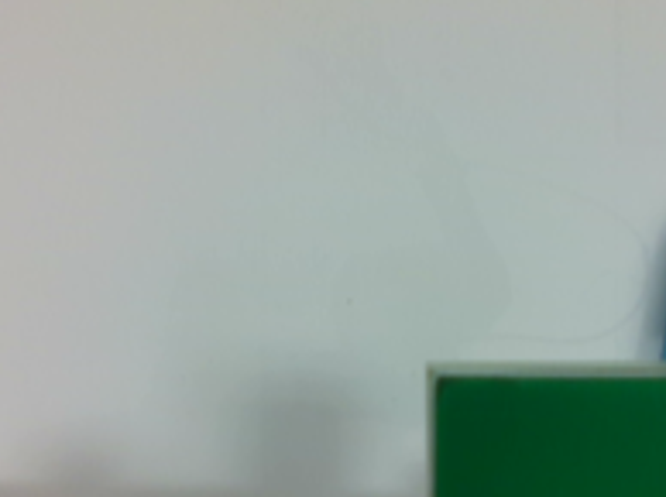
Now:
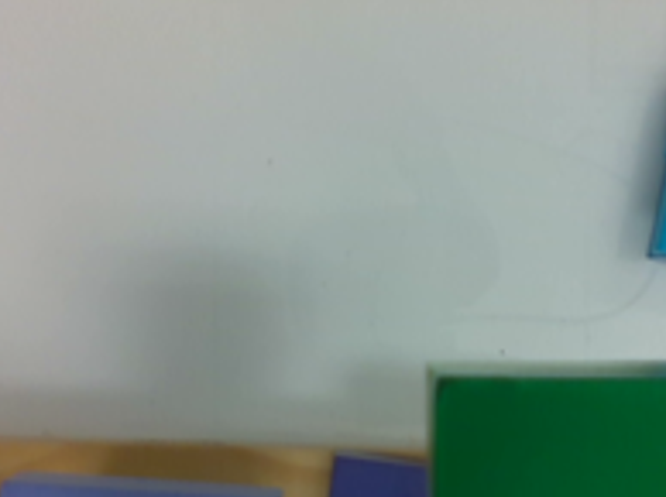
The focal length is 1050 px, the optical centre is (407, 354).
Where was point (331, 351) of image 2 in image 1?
[401, 455]
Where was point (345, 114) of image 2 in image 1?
[410, 264]
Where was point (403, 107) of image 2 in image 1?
[457, 257]
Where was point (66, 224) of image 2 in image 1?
[190, 357]
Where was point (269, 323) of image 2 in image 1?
[351, 433]
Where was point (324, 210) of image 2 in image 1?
[394, 341]
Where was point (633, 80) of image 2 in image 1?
[644, 231]
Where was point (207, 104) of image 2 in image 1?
[300, 259]
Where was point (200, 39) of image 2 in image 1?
[295, 208]
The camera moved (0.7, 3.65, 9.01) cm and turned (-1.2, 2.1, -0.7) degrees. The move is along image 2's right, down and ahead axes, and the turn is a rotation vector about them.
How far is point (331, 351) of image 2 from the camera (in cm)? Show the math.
In image 1: (401, 455)
Lens distortion: small
Corrected for the turn = (401, 455) rotated by (1.2, -2.1, 0.7) degrees = (361, 433)
Parallax in y = 433 - 351 = 82 px
Pixels from centre = 433 - 354 = 79 px
Depth = (focal length · move down - pixels from centre · move ahead) / parallax = (1050 · 3.65 - 79 · 9.01) / 82 = (3832.5 - 711.79) / 82 = 3120.71 / 82 = 38.1 cm
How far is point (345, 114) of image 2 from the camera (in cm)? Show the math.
In image 1: (410, 264)
Lens distortion: small
Corrected for the turn = (410, 264) rotated by (1.2, -2.1, 0.7) degrees = (373, 242)
Parallax in y = 242 - 114 = 128 px
Pixels from centre = 242 - 354 = -112 px
Depth = (focal length · move down - pixels from centre · move ahead) / parallax = (1050 · 3.65 - (-112) · 9.01) / 128 = (3832.5 - (-1009.12)) / 128 = 4841.62 / 128 = 37.8 cm
